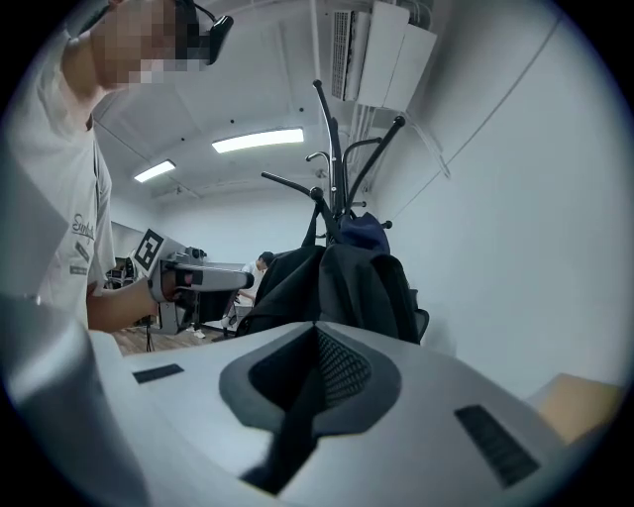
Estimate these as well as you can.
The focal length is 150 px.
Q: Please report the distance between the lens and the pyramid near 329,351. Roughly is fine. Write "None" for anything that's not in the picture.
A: None
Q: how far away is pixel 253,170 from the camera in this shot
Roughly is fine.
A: approximately 8 ft
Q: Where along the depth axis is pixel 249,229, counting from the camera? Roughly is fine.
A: approximately 9 ft
